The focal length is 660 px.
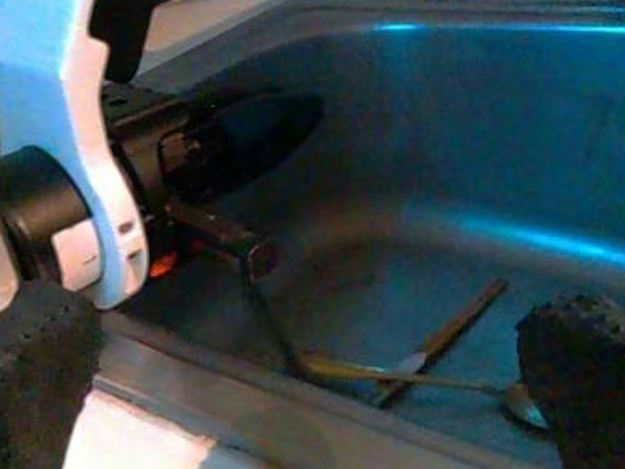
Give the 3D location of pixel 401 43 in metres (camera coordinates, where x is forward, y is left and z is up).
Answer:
(0.476, -0.064, 0.138)

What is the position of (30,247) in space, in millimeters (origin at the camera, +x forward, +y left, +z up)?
(172, 77, -3)

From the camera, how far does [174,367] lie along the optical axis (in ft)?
0.634

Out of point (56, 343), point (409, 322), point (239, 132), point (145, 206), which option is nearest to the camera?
point (56, 343)

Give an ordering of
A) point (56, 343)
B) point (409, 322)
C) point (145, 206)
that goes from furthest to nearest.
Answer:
1. point (409, 322)
2. point (145, 206)
3. point (56, 343)

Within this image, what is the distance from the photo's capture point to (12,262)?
169 mm

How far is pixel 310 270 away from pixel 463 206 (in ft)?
0.418

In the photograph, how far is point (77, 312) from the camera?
9.1cm

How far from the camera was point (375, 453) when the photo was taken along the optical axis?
16.1 centimetres

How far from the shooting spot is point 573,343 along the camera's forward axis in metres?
0.090

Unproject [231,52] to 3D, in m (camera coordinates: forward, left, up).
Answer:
(0.459, 0.057, 0.128)

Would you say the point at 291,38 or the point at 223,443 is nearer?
the point at 223,443

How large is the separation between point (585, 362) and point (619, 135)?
1.297ft

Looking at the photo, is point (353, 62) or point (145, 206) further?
point (353, 62)

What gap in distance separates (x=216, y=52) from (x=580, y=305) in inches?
15.99

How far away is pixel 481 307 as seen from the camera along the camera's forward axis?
1.520ft

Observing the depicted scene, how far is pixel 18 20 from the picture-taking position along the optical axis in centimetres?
17.6

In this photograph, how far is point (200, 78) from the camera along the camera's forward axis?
1.393 ft

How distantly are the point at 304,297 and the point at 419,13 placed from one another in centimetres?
22.3

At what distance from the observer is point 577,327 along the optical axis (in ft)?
0.294

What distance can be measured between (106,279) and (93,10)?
0.253 feet

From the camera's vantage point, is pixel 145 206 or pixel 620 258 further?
pixel 620 258
